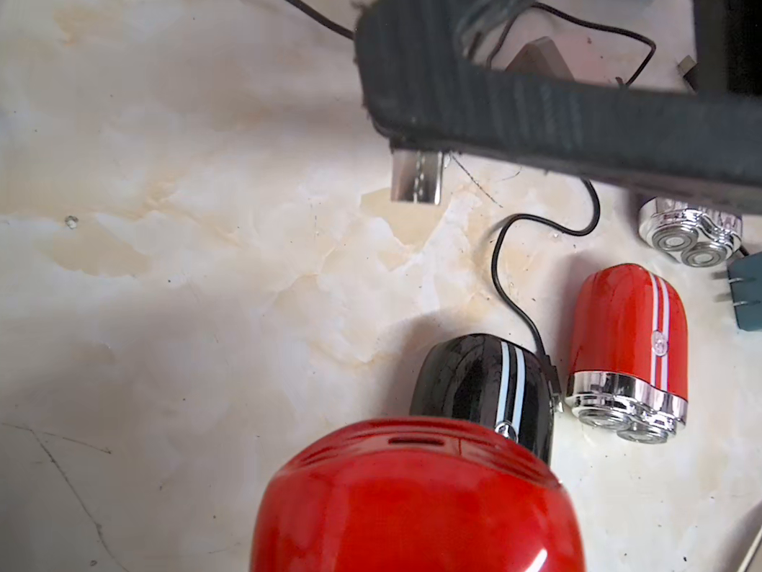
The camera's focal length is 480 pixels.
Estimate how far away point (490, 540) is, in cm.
6.9
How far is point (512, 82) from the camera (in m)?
0.066
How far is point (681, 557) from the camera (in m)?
0.238
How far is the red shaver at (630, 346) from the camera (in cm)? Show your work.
True size: about 7.1 cm
Edges: (623, 437), (638, 265)
Apparent size = sqrt((638 - 623)^2 + (437 - 265)^2) = 173 px
Distance from the camera = focal length * true size / apparent size = 480 * 7.1 / 173 = 19.7 cm
